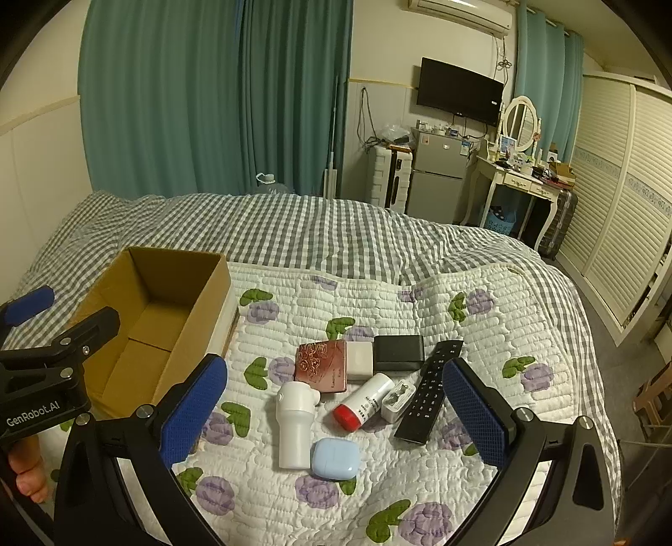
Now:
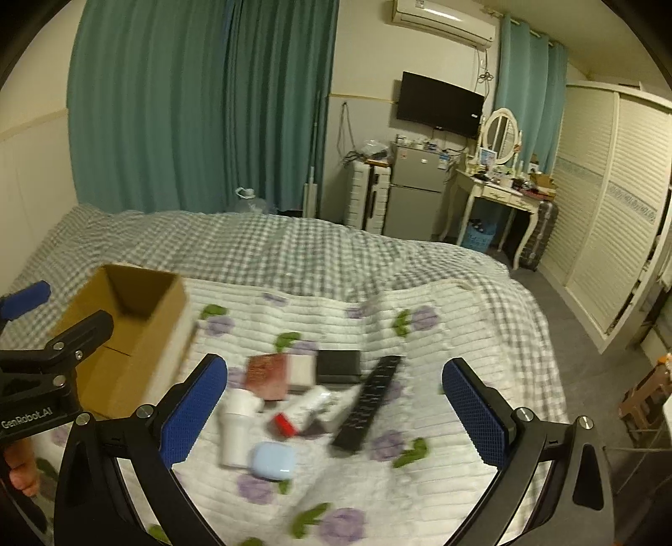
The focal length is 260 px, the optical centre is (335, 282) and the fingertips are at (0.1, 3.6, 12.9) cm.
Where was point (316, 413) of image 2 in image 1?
[381, 404]
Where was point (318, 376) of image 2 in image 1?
[375, 364]
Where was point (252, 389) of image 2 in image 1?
[306, 380]
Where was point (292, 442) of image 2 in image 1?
[354, 436]
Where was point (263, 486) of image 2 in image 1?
[325, 487]
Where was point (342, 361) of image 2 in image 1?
[403, 347]
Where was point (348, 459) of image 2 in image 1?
[416, 450]
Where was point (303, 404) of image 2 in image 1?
[366, 395]
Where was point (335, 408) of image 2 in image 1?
[403, 397]
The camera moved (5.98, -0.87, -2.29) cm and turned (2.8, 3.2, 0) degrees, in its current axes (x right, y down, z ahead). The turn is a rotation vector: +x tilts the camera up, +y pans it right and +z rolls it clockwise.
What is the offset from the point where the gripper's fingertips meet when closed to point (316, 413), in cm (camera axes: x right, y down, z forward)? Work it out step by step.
In image 1: (381, 404)
Lens distortion: too large to triangulate
Estimated depth ~ 27.2 cm
Right of the camera ~ -2.1 cm
Down from the camera ~ 15.2 cm
Offset = (right, down, depth) - fingertips = (-2.1, 15.2, 27.2) - (0.1, 3.6, 12.9) = (-2.2, 11.6, 14.3) cm
Is that point where the fingertips would close? no
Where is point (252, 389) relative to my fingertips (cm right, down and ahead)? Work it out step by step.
In image 1: (306, 380)
Lens distortion: too large to triangulate
Estimated depth ~ 32.0 cm
Right of the camera ~ -11.3 cm
Down from the camera ~ 14.6 cm
Offset = (right, down, depth) - fingertips = (-11.3, 14.6, 32.0) - (0.1, 3.6, 12.9) = (-11.4, 11.0, 19.1) cm
Is that point where the fingertips would close? no
